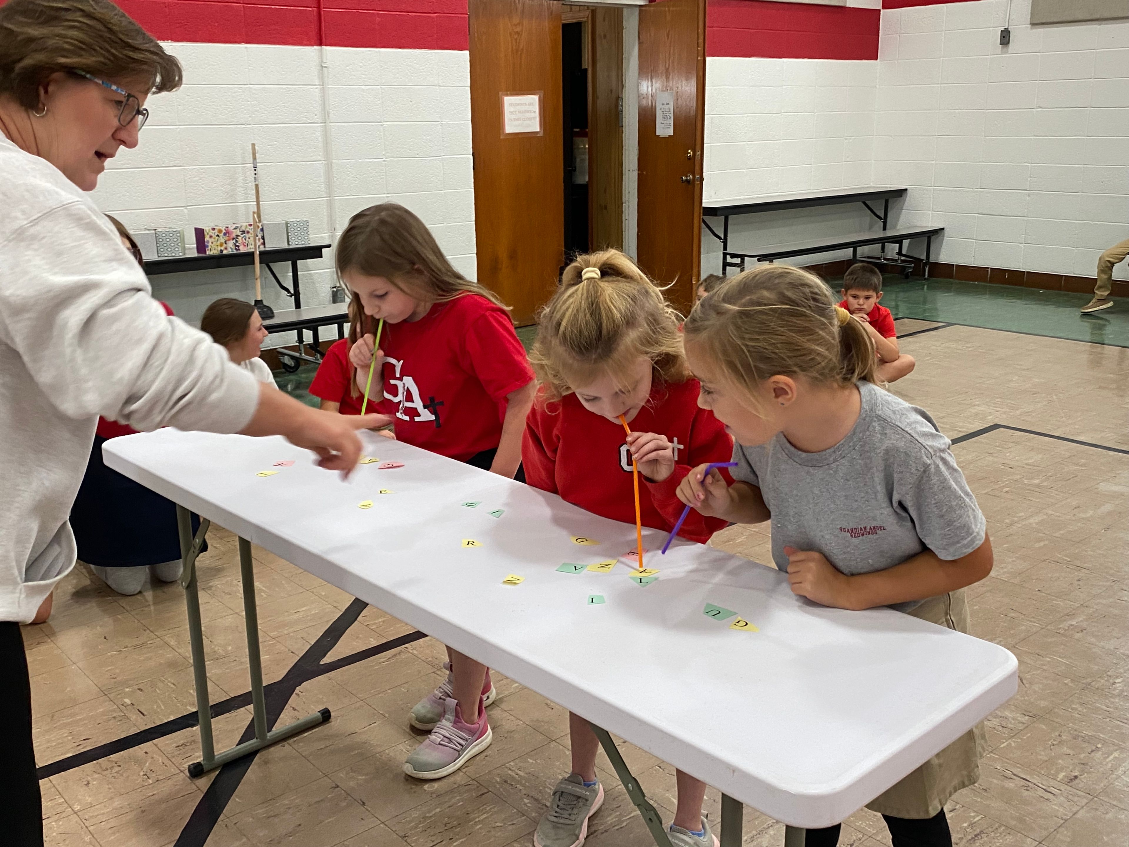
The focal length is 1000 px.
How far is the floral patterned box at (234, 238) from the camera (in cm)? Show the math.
Opposite edges: (195, 241), (264, 235)
Physical size ≈ 33.8 cm
Apparent size = √((264 − 195)² + (241 − 235)²) = 69 px
Distance from the camera = focal length × physical size ÷ apparent size = 1000 × 33.8 ÷ 69 = 489.9 cm
